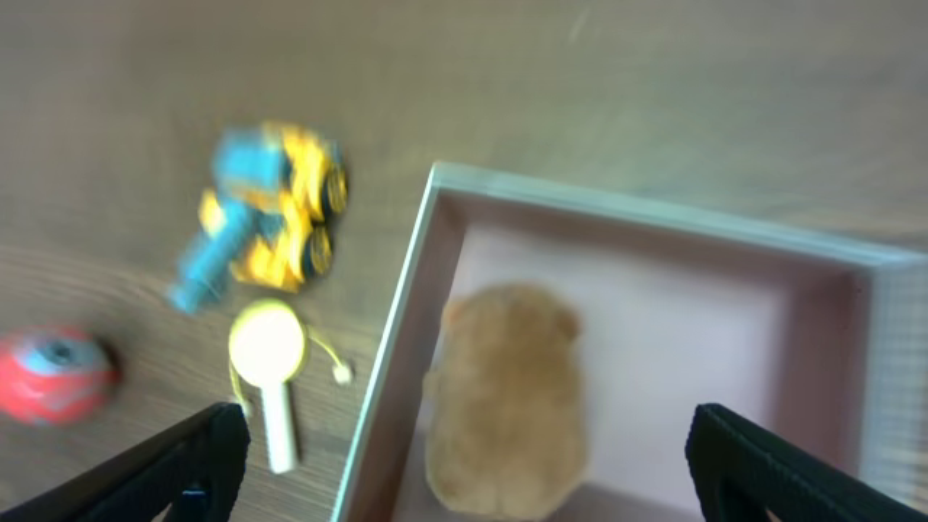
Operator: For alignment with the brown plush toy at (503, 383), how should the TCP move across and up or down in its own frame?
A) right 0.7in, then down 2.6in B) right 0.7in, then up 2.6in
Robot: A
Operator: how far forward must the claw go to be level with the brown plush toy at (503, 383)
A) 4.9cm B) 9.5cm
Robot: B
